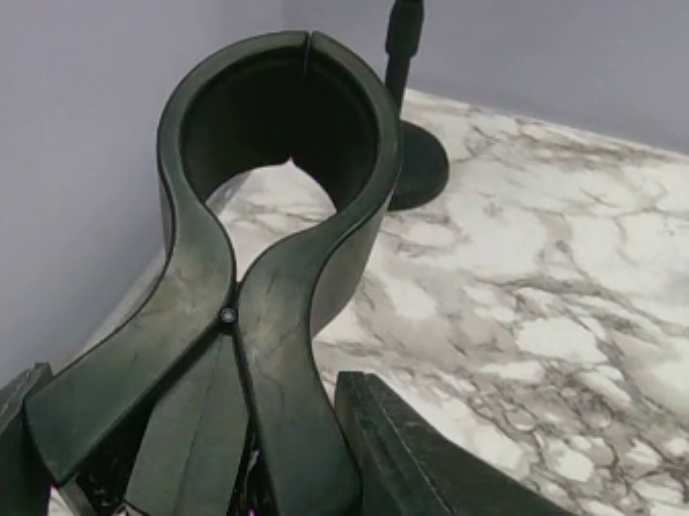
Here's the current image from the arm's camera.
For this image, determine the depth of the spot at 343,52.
6.2 inches

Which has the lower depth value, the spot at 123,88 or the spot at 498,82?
the spot at 123,88

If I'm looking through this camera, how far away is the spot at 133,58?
20.6 inches

